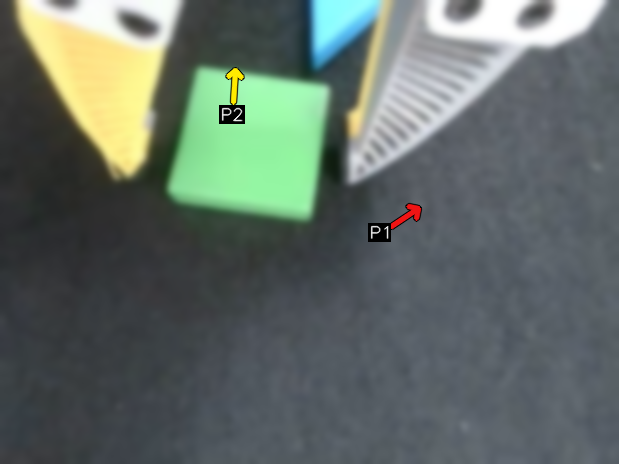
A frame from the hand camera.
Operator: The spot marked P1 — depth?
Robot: about 13.0 cm
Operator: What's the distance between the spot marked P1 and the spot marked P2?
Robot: about 7.2 cm
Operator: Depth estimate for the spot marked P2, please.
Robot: about 13.9 cm
